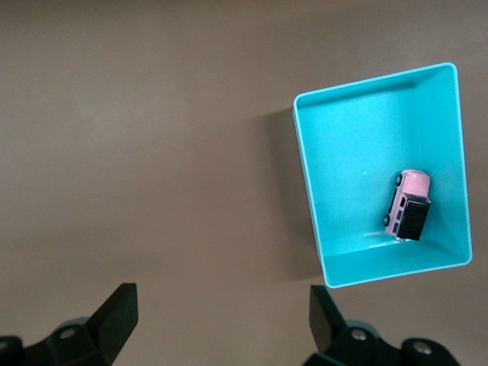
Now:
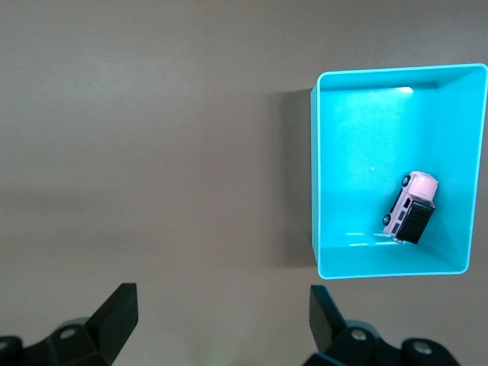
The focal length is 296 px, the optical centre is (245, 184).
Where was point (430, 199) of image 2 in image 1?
[425, 195]
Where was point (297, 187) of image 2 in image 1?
[294, 201]
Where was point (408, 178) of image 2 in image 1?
[400, 177]
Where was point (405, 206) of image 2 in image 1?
[401, 205]
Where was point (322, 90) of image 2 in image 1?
[303, 106]
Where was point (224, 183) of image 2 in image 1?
[224, 208]
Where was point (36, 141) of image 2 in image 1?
[45, 195]
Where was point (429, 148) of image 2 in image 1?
[416, 145]
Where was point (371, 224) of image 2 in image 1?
[372, 226]
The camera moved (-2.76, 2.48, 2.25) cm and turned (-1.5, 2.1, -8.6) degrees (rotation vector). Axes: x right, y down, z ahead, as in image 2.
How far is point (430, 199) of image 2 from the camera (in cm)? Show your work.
In image 1: (425, 195)
Lens distortion: small
With the camera's turn undone = (425, 195) rotated by (1.5, -2.1, 8.6) degrees = (407, 213)
Disparity in x = 407 - 430 = -23 px
Pixels from centre = 407 - 245 = 162 px
Depth = (focal length · move right - pixels from centre · move ahead) / disparity = (296 · (-2.76) - 162 · 2.25) / (-23) = (-816.96 - 364.5) / (-23) = -1181.46 / (-23) = 51.4 cm
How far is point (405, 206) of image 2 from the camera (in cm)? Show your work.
In image 1: (401, 205)
Lens distortion: small
With the camera's turn undone = (401, 205) rotated by (1.5, -2.1, 8.6) degrees = (383, 219)
Disparity in x = 383 - 405 = -22 px
Pixels from centre = 383 - 245 = 138 px
Depth = (focal length · move right - pixels from centre · move ahead) / disparity = (296 · (-2.76) - 138 · 2.25) / (-22) = (-816.96 - 310.5) / (-22) = -1127.46 / (-22) = 51.2 cm
